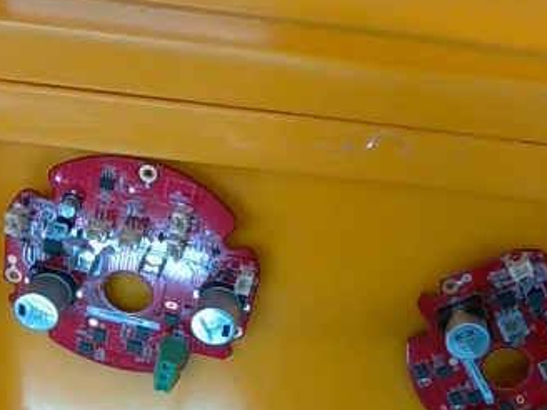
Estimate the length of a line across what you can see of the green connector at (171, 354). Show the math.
Physical size ≈ 2.1 cm
Edge pixels: (164, 390), (176, 335)
Apparent size = sqrt((176 - 164)^2 + (390 - 335)^2) = 56 px
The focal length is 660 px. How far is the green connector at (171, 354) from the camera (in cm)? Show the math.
Distance from the camera = focal length * physical size / apparent size = 660 * 2.1 / 56 = 24.8 cm
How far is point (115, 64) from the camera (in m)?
0.162
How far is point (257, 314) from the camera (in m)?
0.257
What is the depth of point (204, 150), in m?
0.170
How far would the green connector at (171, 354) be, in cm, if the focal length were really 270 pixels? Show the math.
Distance from the camera = focal length * physical size / apparent size = 270 * 2.1 / 56 = 10.1 cm
